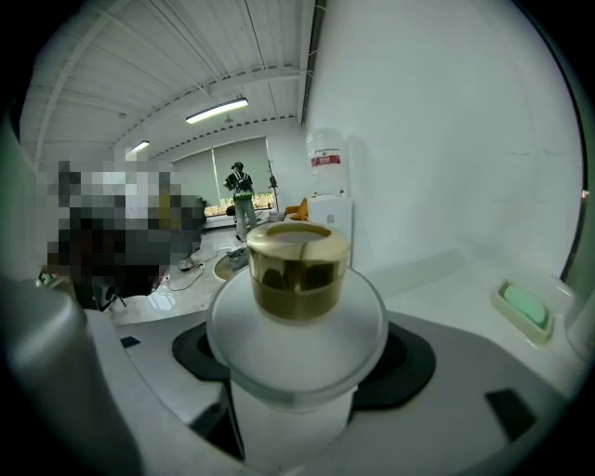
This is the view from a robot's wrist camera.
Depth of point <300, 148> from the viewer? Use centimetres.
342.0
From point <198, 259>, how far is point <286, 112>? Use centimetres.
391.3
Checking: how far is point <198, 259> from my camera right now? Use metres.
2.215
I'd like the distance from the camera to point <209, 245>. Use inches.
113.2
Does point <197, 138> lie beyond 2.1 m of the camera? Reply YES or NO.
YES
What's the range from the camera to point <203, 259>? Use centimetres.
219.8
